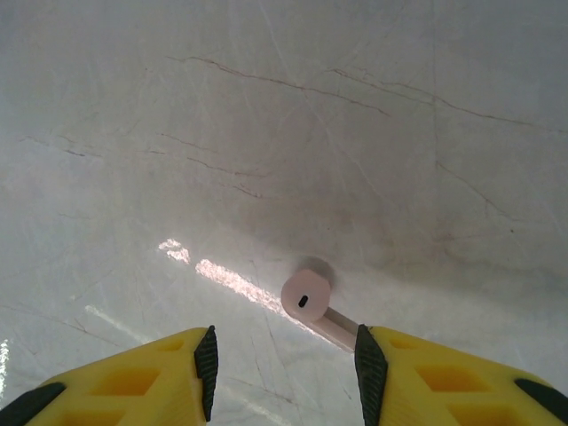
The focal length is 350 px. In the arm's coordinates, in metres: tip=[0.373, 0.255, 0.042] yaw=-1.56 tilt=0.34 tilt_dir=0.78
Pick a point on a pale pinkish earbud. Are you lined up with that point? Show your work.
Pale pinkish earbud: at (308, 302)
Spot straight below the gripper: (299, 313)
Offset right in the image ≈ 0.002 m
Offset up in the image ≈ 0.003 m
Image right, in the arm's axes = (cos(yaw), sin(yaw)) = (cos(-1.56), sin(-1.56)) = (0.011, -1.000)
Image up, in the arm's axes = (-sin(yaw), cos(yaw)) = (1.000, 0.011)
Move = offset right × image right + offset up × image up = 0.002 × (0.011, -1.000) + 0.003 × (1.000, 0.011) = (0.003, -0.002) m
New position = tip + move = (0.373, 0.255) + (0.003, -0.002) = (0.376, 0.253) m
Length of the move = √(0.003² + (-0.002)²) = 0.004 m
Lined up (within 0.02 m)? 0.004 < 0.02, so yes
